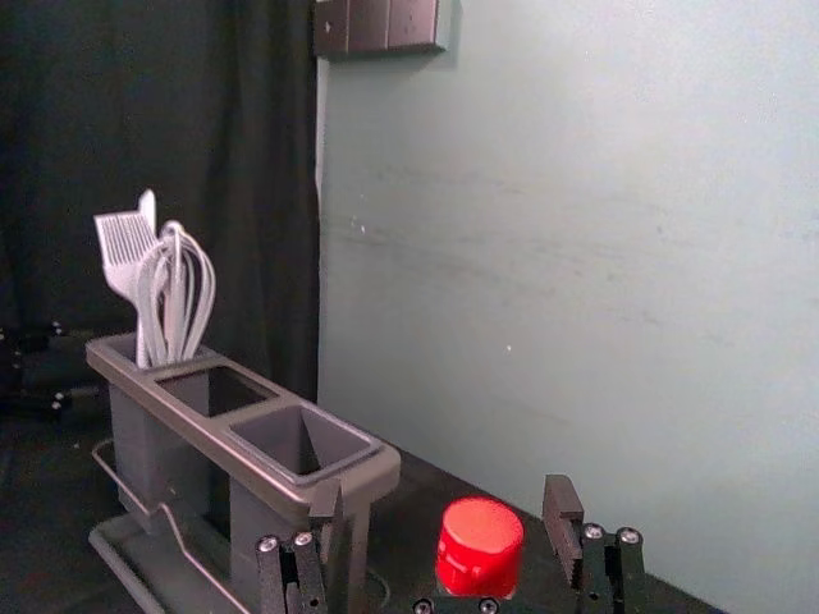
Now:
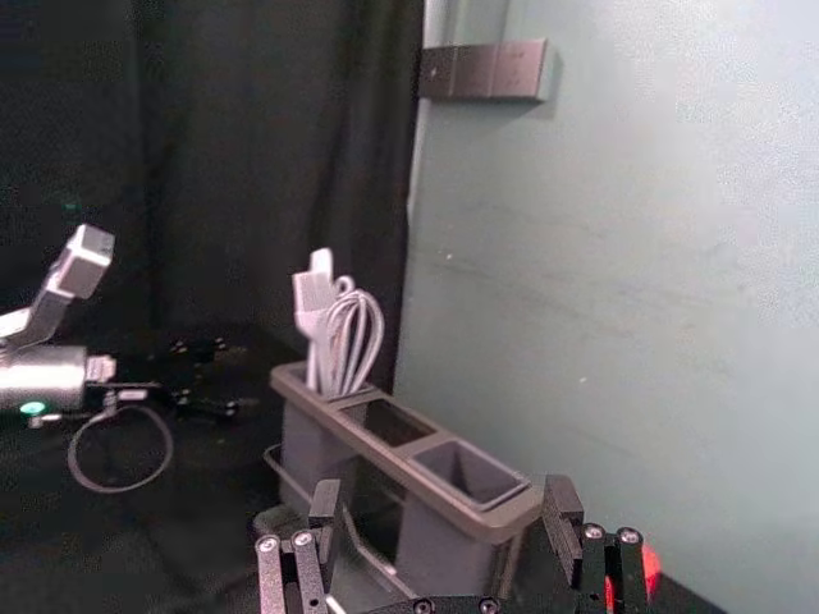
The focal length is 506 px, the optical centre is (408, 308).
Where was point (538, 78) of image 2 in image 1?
[435, 21]
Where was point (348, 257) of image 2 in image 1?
[254, 238]
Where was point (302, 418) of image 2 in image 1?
[125, 400]
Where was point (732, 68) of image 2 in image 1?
out of view
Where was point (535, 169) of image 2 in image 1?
[442, 124]
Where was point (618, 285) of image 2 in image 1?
[536, 241]
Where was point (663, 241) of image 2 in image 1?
[577, 187]
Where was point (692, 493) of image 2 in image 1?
[629, 454]
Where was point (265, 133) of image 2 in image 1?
[139, 100]
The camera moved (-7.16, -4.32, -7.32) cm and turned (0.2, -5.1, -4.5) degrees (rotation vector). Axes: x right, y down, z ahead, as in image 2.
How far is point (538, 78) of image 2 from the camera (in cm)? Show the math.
In image 1: (435, 21)
Lens distortion: small
With the camera's turn undone = (435, 21) rotated by (-0.2, 5.1, 4.5) degrees = (503, 25)
Disparity in y = 25 - 78 = -53 px
Pixels from centre = 25 - 308 = -283 px
Depth = (focal length * move down - pixels from centre * move ahead) / disparity = (506 * (-4.32) - (-283) * (-7.32)) / (-53) = (-2185.92 - 2071.56) / (-53) = -4257.48 / (-53) = 80.3 cm
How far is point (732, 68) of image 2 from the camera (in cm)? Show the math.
In image 1: out of view, so can't triangulate
Depth by eye ~ 65.4 cm
